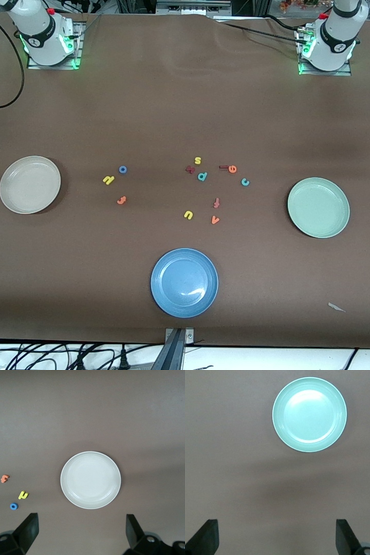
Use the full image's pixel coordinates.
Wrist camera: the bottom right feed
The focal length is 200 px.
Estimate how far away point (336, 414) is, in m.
0.54
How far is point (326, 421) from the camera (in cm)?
54.8
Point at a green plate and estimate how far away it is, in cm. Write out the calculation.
Pixel: (310, 414)
Edges: (272, 415), (347, 415)
Apparent span = 347 - 272 = 75 px
Real span ≈ 19.9 cm
Depth = focal length · real span / apparent span = 200 · 19.9 / 75 = 53.1 cm
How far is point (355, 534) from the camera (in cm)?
61.3
